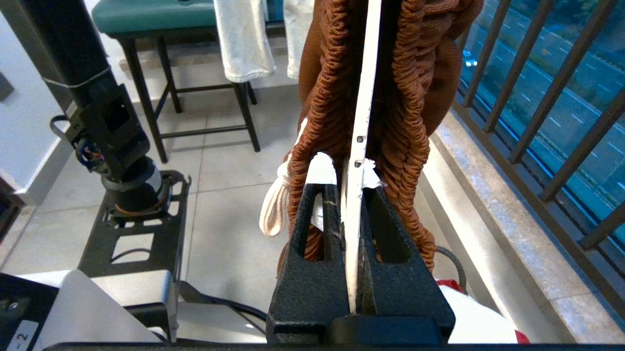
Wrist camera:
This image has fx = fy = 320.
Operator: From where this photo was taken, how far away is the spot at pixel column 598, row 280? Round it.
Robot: 57 cm
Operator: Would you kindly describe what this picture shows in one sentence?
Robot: A black gripper with white fingertips holds a thin white strip in front of brown gathered fabric, in a tiled space with a railing on the right and a road visible below.
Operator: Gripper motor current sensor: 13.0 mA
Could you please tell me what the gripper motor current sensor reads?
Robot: The gripper motor current sensor reads 13.0 mA.
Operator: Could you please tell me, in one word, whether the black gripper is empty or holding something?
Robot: Holding
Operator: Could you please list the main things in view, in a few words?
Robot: Gripper, brown fabric, white strip, teal-topped stool, railing, tiled floor
